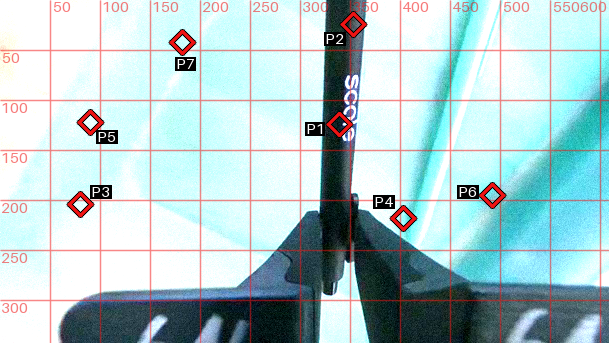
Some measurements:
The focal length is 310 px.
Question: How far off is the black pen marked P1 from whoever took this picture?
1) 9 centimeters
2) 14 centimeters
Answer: 1

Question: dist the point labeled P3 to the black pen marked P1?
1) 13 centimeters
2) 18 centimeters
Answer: 1

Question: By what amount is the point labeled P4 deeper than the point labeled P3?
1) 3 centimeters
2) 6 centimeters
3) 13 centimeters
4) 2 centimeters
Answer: 1

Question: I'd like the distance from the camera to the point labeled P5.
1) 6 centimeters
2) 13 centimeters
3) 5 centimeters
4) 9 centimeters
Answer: 2

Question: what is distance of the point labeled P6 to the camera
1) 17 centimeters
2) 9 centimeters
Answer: 1

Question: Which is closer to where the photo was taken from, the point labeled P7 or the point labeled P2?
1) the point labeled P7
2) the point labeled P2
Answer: 2

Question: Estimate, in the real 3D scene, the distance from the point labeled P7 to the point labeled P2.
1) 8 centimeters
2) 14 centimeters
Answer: 1

